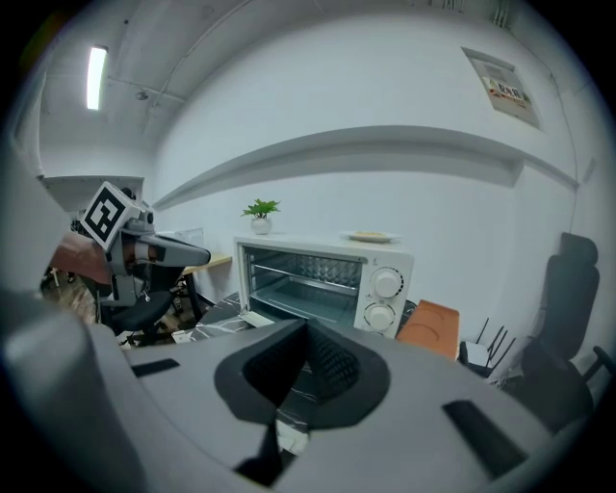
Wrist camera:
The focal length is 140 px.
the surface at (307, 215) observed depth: 0.849 m
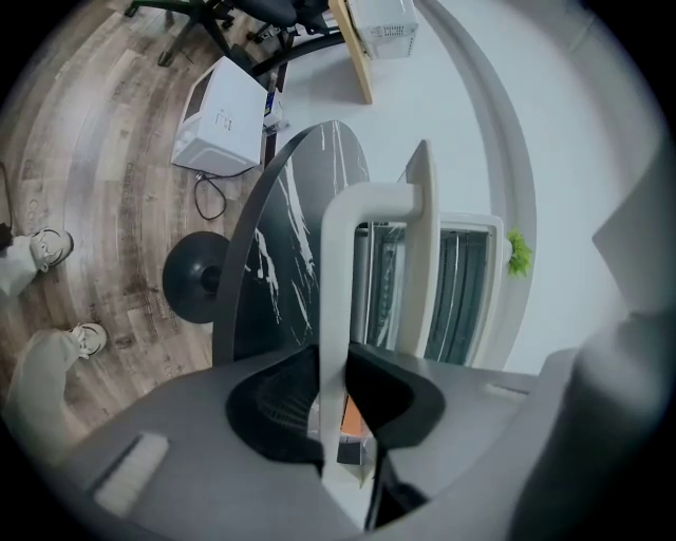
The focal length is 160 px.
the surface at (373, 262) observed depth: 0.290 m
